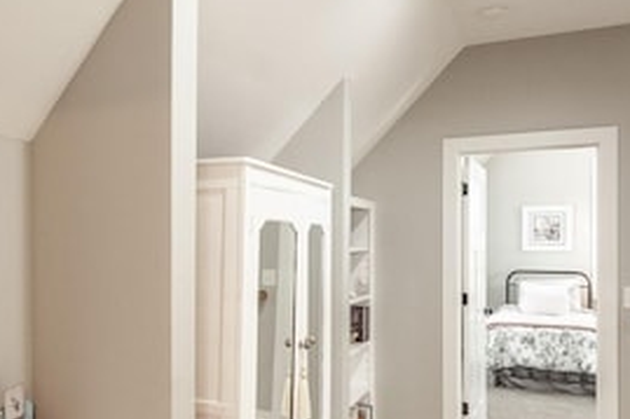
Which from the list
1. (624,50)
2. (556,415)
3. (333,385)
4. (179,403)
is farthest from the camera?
(556,415)

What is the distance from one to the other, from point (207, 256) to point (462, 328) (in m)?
2.40

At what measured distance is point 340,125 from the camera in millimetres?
2826

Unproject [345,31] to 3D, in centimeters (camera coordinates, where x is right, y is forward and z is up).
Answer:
(12, 259, 77)

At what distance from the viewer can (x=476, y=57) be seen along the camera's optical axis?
12.4ft

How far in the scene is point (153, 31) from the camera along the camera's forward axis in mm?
1542

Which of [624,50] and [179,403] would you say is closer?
[179,403]

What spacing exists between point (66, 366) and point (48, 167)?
0.59 meters

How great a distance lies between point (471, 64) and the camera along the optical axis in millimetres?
3773

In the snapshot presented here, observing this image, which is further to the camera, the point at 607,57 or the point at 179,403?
the point at 607,57

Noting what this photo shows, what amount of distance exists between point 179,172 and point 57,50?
0.49 m

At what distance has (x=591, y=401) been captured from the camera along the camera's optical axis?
503 cm

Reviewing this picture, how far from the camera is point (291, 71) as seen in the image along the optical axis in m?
2.49

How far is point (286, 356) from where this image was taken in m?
2.11

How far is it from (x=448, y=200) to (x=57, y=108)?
2.62 metres

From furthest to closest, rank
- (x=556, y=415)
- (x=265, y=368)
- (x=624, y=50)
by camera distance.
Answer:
(x=556, y=415) > (x=624, y=50) > (x=265, y=368)

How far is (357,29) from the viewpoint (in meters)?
2.64

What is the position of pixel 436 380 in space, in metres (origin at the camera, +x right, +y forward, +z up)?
(0.77, 3.71, -1.11)

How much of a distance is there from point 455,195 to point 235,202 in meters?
2.28

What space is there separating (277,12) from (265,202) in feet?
2.43

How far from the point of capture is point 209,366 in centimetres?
175

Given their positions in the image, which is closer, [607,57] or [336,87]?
[336,87]

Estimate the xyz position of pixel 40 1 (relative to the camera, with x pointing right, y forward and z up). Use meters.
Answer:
(-0.69, 1.45, 0.52)
